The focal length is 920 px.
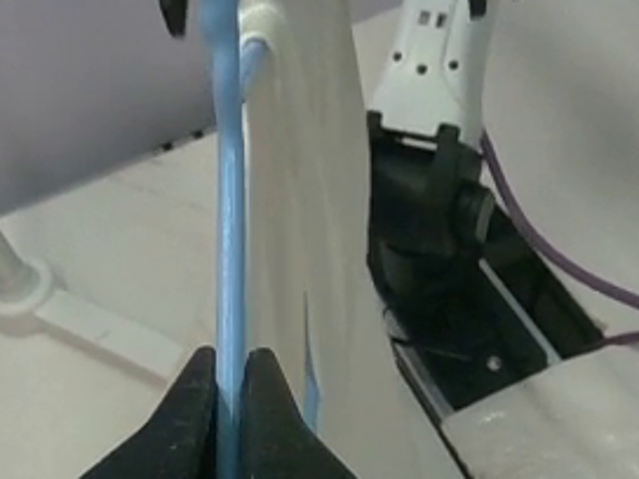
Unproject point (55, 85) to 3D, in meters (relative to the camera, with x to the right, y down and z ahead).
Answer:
(-0.224, -0.130, 0.767)

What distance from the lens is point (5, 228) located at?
76.5 centimetres

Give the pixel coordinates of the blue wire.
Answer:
(224,90)

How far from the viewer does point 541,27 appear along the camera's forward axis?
826mm

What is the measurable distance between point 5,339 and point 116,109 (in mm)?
234

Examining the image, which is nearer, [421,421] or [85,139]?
[421,421]

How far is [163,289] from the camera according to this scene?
2.281 feet

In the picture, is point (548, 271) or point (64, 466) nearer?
point (64, 466)

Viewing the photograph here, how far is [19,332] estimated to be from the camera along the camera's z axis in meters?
0.684

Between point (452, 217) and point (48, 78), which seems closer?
point (452, 217)

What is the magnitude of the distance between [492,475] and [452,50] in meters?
0.254

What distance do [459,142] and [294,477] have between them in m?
0.445

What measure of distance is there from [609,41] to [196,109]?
0.368 m

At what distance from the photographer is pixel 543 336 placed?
0.618 m

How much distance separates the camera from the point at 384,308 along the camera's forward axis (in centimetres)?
63.9

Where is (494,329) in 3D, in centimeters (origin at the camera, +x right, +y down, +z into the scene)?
(11.7, 6.1, 62.2)

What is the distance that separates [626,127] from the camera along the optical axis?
2.398ft

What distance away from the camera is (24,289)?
680mm
